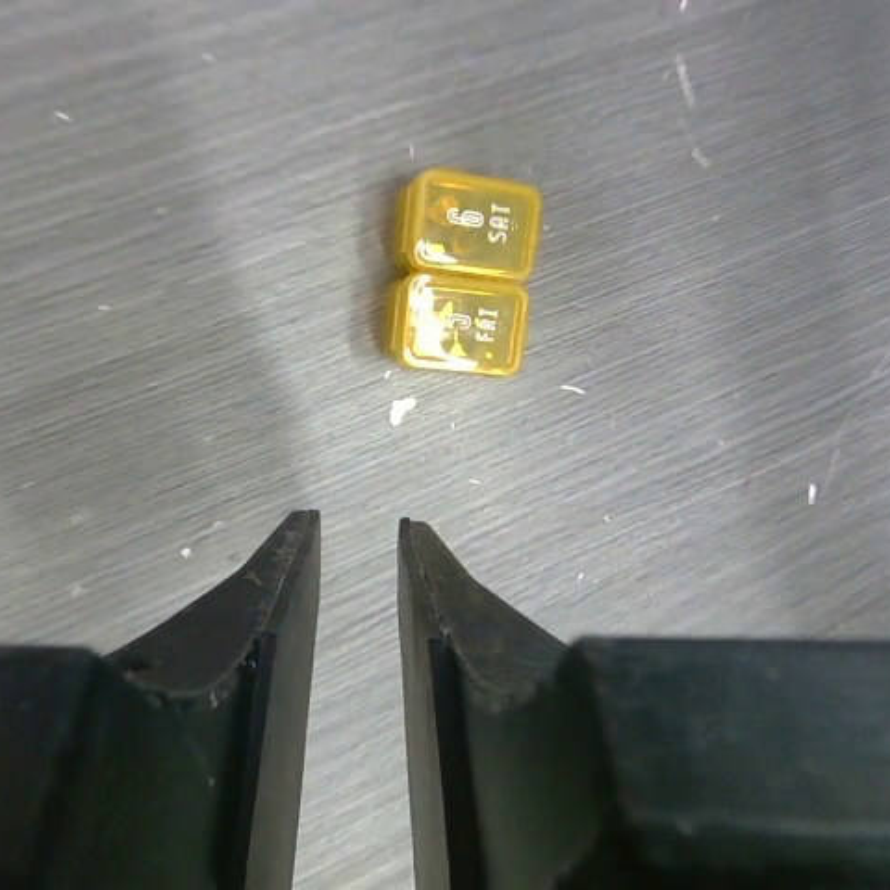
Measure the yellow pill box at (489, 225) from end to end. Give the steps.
Real size ~ 4.3 cm
Edges: (399, 215), (539, 231)
Size in pixels = sqrt((539 - 399)**2 + (231 - 215)**2) = 141 px
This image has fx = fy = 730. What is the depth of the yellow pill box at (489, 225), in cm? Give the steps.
Distance from the camera = focal length * real size / size in pixels = 730 * 4.3 / 141 = 22.3 cm
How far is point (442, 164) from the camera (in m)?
0.232
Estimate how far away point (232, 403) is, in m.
0.225
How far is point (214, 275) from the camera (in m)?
0.218
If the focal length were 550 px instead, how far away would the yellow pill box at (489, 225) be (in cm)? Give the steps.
Distance from the camera = focal length * real size / size in pixels = 550 * 4.3 / 141 = 16.8 cm
